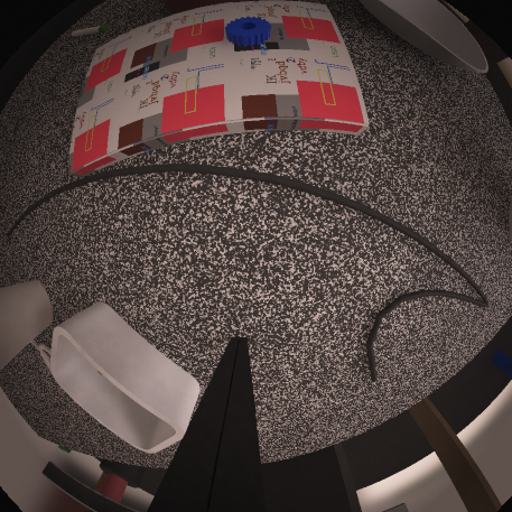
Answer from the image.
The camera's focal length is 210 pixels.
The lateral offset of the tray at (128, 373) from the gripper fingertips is 6.2 cm to the left.
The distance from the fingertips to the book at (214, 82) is 14.5 cm.
